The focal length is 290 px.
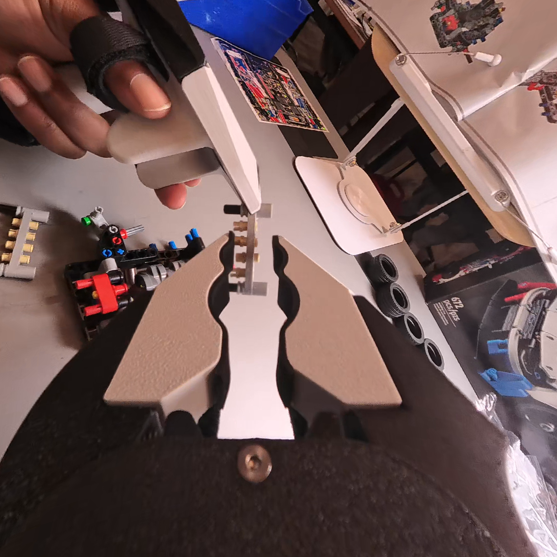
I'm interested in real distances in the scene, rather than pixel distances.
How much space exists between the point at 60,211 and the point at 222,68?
0.347m

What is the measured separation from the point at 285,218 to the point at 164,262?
175mm

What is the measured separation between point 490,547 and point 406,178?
7.870 feet

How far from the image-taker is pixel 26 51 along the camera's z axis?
124 millimetres

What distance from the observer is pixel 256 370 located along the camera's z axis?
231 millimetres

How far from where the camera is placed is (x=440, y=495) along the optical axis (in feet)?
0.165

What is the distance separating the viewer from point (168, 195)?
157 millimetres

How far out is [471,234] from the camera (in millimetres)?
1807

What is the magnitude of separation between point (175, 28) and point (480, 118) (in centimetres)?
33.7

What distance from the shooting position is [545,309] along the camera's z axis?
0.388 metres

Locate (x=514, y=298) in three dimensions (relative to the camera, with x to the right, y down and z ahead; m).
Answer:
(0.306, 0.022, 0.407)

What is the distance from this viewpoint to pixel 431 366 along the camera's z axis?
76mm

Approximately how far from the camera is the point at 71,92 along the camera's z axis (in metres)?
0.132

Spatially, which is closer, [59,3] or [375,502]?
[375,502]

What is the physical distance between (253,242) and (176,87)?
0.080 metres

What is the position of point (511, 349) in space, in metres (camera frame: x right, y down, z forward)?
(0.307, 0.092, 0.417)

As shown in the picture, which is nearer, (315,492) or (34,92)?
(315,492)

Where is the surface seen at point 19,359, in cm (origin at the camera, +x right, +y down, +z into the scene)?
(-13.6, 4.1, 14.1)

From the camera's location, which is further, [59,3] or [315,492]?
[59,3]

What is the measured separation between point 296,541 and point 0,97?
217mm

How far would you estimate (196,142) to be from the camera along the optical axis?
12.7cm
